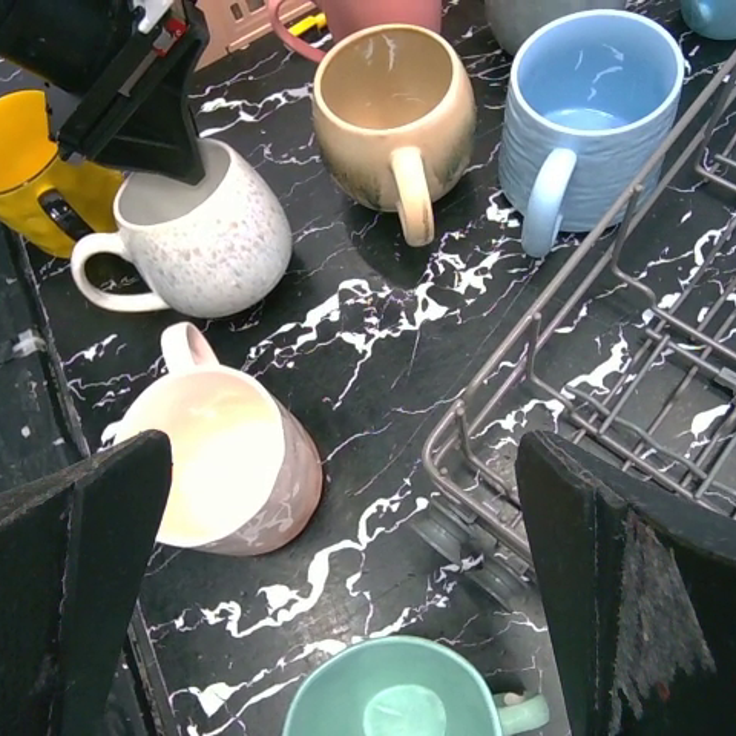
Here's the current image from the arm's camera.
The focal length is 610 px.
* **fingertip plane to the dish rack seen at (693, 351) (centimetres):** 15
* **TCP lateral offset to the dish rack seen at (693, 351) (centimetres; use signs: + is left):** -20
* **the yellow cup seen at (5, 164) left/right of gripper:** left
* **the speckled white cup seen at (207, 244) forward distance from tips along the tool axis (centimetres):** 19
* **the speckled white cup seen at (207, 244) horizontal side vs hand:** left
